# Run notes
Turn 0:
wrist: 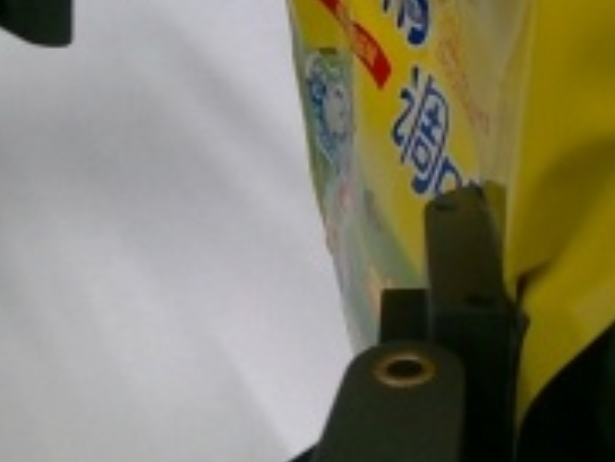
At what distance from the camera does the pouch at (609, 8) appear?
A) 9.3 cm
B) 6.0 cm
B) 6.0 cm
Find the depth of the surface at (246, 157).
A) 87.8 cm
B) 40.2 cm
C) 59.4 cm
B) 40.2 cm
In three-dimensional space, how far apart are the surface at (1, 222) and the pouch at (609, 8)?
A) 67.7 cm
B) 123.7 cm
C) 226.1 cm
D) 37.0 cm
D) 37.0 cm
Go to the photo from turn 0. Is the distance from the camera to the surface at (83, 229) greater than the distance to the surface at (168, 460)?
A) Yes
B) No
A) Yes
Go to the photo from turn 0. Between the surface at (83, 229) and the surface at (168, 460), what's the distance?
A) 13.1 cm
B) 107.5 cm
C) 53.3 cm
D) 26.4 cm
A) 13.1 cm
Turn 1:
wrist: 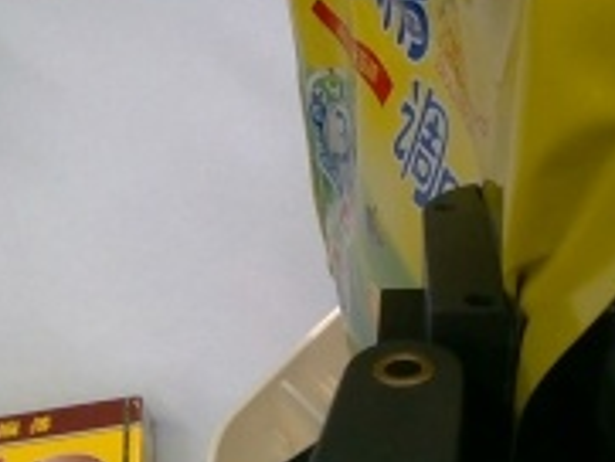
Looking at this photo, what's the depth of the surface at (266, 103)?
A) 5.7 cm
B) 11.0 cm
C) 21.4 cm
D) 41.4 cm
D) 41.4 cm
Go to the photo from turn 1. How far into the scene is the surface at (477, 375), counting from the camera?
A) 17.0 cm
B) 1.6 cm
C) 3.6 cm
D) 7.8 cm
D) 7.8 cm
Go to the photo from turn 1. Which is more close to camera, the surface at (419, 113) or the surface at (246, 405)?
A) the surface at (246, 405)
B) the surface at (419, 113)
B) the surface at (419, 113)
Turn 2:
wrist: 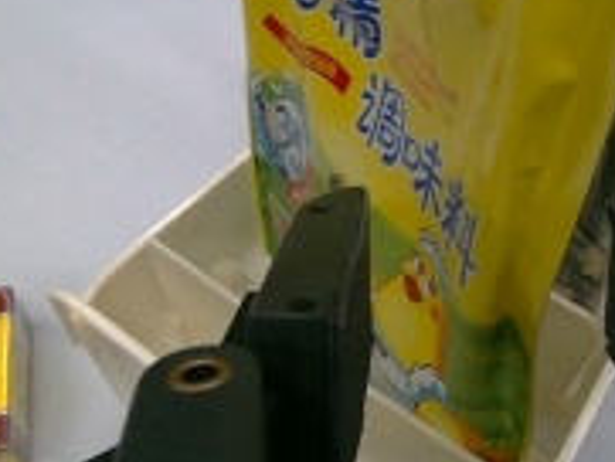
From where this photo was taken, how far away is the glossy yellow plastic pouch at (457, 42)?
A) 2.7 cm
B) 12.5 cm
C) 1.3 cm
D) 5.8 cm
B) 12.5 cm
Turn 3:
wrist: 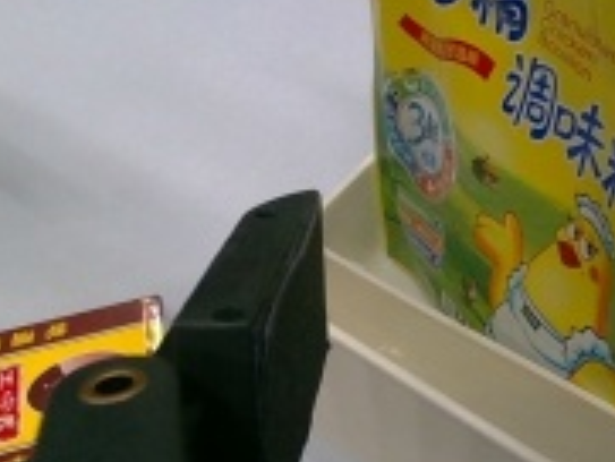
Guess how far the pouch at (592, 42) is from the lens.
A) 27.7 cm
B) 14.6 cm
B) 14.6 cm
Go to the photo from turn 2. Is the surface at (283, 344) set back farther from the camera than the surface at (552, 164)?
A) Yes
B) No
B) No
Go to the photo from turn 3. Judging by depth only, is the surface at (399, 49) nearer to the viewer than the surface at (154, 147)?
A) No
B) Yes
B) Yes
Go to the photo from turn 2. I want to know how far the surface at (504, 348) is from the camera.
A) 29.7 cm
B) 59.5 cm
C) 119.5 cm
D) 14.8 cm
D) 14.8 cm
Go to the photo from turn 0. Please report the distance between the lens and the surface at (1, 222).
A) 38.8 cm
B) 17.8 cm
A) 38.8 cm
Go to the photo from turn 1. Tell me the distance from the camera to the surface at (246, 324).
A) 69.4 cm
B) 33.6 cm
B) 33.6 cm
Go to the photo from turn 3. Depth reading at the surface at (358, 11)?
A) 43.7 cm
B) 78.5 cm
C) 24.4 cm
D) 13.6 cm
A) 43.7 cm
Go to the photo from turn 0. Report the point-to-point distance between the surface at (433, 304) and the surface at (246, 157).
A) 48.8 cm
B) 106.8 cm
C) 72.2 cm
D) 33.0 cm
D) 33.0 cm
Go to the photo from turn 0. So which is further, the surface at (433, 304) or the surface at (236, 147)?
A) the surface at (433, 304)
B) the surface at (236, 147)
B) the surface at (236, 147)
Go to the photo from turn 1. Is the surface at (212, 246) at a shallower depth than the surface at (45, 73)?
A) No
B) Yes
B) Yes
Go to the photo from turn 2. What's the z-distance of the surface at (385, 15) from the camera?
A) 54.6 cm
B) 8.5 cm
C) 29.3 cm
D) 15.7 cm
D) 15.7 cm
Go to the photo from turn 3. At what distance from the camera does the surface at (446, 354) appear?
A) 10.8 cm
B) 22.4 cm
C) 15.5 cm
B) 22.4 cm
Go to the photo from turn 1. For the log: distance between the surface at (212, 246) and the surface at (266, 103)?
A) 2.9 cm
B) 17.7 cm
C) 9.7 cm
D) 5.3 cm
C) 9.7 cm
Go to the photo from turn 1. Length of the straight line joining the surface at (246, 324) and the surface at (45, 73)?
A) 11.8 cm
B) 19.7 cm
B) 19.7 cm
